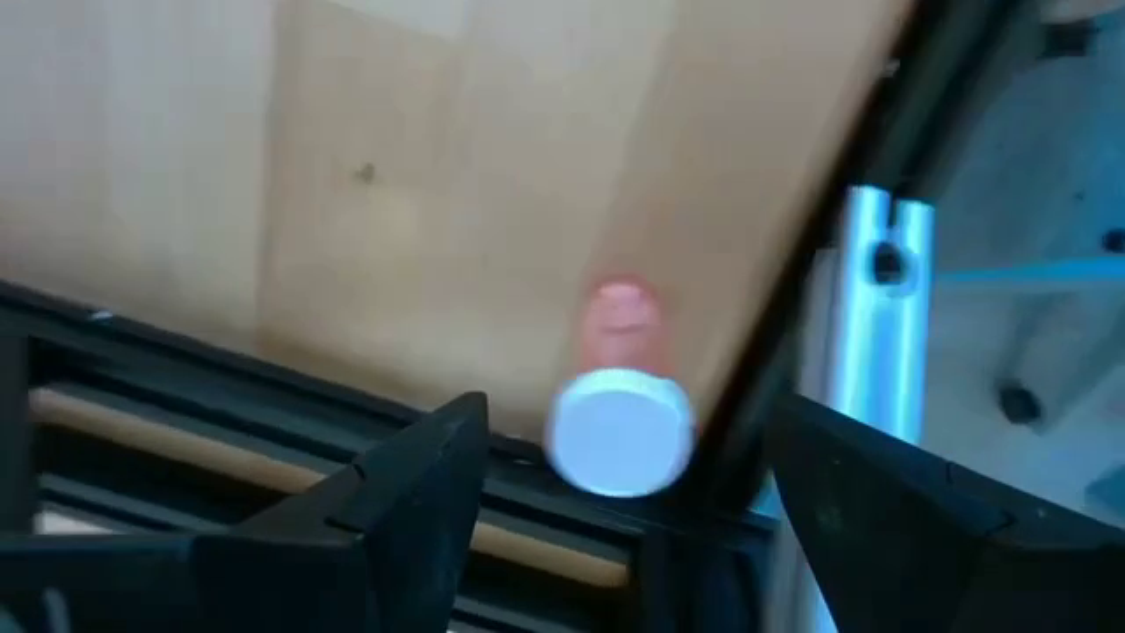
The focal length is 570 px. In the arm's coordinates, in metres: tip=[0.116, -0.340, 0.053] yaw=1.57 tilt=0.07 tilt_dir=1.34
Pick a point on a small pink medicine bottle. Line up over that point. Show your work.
Small pink medicine bottle: at (619, 442)
Going straight down, the gripper lands at: (620, 421)
Gap right in the picture ≈ 0.000 m
Gap up in the picture ≈ -0.003 m
Picture right, in the arm's axes = (cos(yaw), sin(yaw)) = (cos(1.57), sin(1.57)) = (0.001, 1.000)
Picture up, in the arm's axes = (-sin(yaw), cos(yaw)) = (-1.000, 0.001)
Move = gap right · picture right + gap up · picture up = 0.000 · (0.001, 1.000) + (-0.003) · (-1.000, 0.001) = (0.003, 0.000) m
Target = tip + move = (0.116, -0.340) + (0.003, 0.000) = (0.119, -0.340) m
Length of the move = √(0.003² + 0.000²) = 0.003 m
Lined up already (within 0.02 m)? 0.003 < 0.02, so yes
